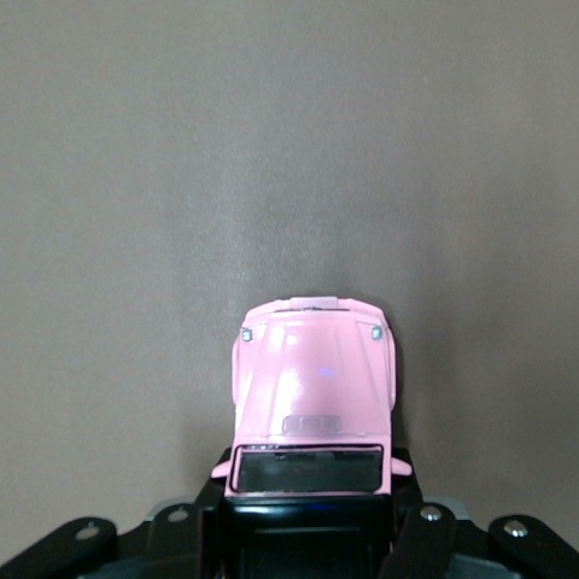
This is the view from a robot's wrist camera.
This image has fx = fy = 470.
Judging by the image, how wide do you think the pink jeep toy at [313, 358] is in inches? 1.9
